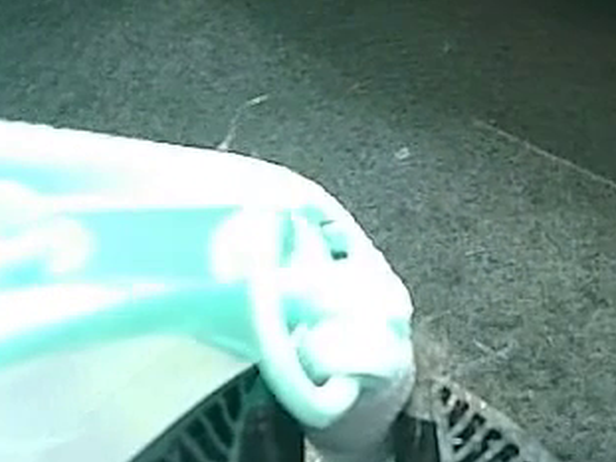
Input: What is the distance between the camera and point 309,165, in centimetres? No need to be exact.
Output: 29 centimetres
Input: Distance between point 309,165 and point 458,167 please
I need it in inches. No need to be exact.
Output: 2 inches
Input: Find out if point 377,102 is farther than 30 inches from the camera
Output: no
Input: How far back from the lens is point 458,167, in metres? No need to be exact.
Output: 0.28 metres
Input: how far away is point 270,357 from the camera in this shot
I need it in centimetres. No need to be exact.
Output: 12 centimetres
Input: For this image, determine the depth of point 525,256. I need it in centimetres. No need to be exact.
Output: 26 centimetres
